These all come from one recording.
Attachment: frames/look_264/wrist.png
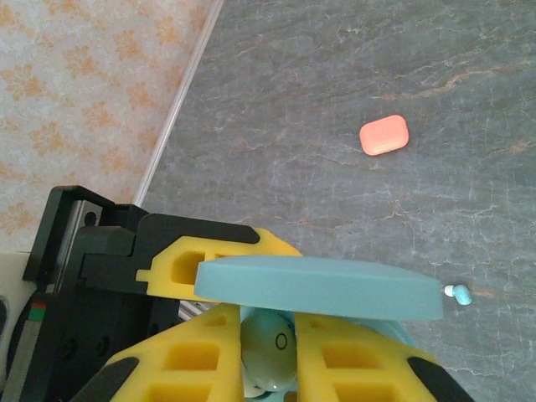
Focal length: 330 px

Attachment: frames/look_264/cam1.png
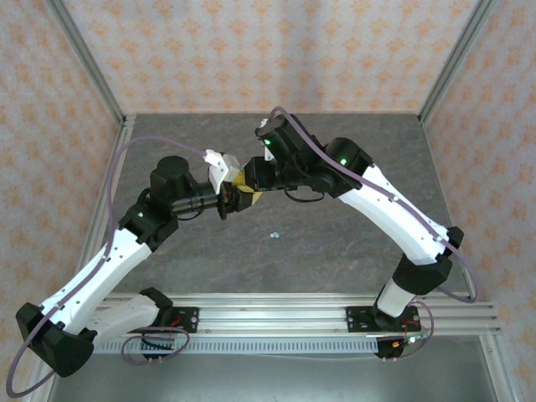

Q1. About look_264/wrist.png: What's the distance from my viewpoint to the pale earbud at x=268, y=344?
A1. I'd say 0.086 m.

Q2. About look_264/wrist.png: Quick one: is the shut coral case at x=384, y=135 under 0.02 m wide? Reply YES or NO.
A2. NO

